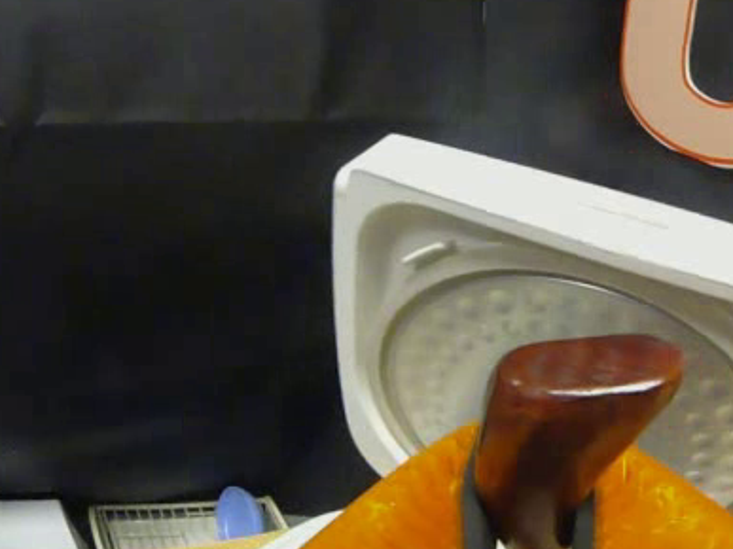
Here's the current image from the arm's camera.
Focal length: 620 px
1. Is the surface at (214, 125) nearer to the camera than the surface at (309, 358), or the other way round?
That's the surface at (214, 125).
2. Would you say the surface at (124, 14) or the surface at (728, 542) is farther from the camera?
The surface at (124, 14) is further.
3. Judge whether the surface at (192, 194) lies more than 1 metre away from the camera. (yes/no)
no
